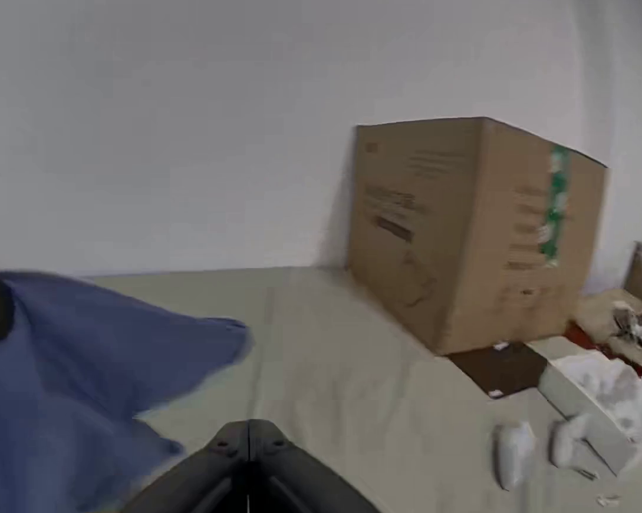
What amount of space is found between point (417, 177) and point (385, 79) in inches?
20.60

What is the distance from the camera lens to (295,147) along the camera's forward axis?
107.3cm

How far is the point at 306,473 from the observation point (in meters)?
0.073

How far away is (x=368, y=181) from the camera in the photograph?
3.450 feet

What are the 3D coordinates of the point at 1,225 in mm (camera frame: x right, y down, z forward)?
(-1079, -140, 783)

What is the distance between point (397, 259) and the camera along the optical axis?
889 mm

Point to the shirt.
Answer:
(58, 373)

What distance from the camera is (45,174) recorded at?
0.809 meters

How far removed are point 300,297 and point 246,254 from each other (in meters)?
0.308

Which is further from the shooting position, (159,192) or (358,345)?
(159,192)

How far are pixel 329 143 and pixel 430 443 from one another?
0.939m

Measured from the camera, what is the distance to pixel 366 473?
38.5 centimetres

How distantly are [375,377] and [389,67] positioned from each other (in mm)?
1020

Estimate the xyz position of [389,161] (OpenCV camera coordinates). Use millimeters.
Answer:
(199, -265, 922)

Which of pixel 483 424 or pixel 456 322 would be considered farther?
pixel 456 322

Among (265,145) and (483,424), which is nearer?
(483,424)

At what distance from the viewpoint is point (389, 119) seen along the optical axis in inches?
44.94

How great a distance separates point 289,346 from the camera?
678 millimetres
